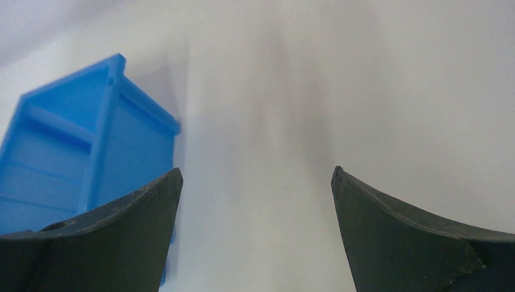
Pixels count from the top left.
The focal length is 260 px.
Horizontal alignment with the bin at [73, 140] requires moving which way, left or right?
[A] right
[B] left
B
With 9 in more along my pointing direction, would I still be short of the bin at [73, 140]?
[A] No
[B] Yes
A
